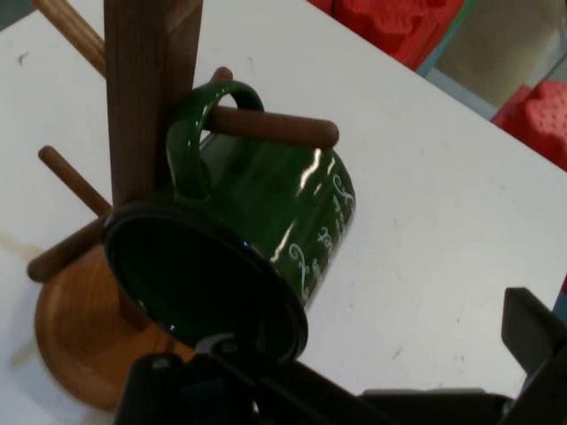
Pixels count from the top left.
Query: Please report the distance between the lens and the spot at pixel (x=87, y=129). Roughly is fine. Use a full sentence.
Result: The z-distance from the camera to the spot at pixel (x=87, y=129) is 506 mm.
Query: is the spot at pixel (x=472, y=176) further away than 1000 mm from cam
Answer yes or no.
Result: No
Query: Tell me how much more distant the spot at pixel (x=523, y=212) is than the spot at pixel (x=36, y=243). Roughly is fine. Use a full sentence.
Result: The spot at pixel (x=523, y=212) sits deeper in the scene than the spot at pixel (x=36, y=243), by 144 mm.
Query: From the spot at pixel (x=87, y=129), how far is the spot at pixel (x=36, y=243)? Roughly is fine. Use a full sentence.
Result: A straight line from the spot at pixel (x=87, y=129) to the spot at pixel (x=36, y=243) would be 123 mm long.
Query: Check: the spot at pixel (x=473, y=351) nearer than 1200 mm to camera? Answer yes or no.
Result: Yes
